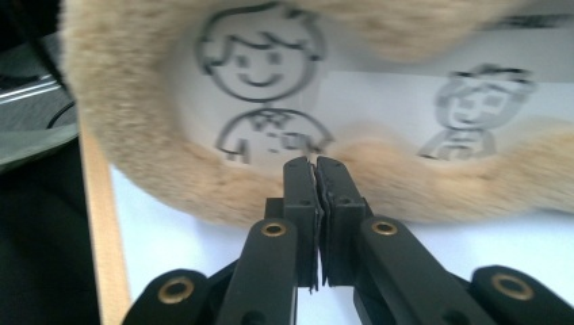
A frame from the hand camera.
### checking depth order, the surface at [215, 142] or the surface at [502, 203] nearer the camera?
a. the surface at [502, 203]
b. the surface at [215, 142]
b.

### Distance of the surface at [502, 203] relative to the surface at [45, 308]?
a. 10.2 inches
b. 17.2 inches
a.

### Is it the surface at [283, 73] or the surface at [45, 308] that's closer to the camera?
a. the surface at [283, 73]
b. the surface at [45, 308]
a.

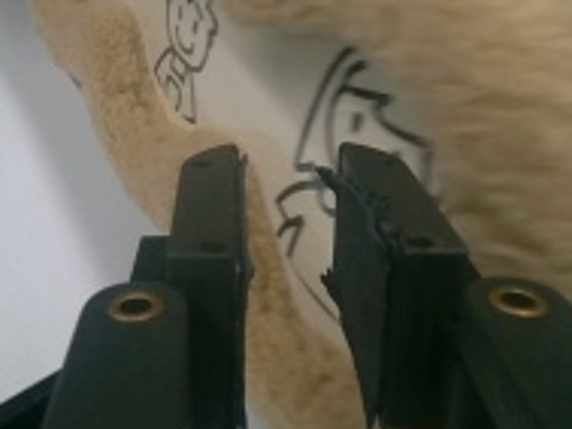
### checking depth order, the surface at [34, 306] or the surface at [376, 216] nearer the camera?
a. the surface at [34, 306]
b. the surface at [376, 216]
b.

### Distance of the surface at [34, 306] relative to the surface at [509, 212]?
a. 22.2 inches
b. 6.2 inches
c. 11.7 inches
d. 3.3 inches
b.

### Is it the surface at [22, 354] or the surface at [509, 212] that's closer to the camera?
a. the surface at [22, 354]
b. the surface at [509, 212]
b.

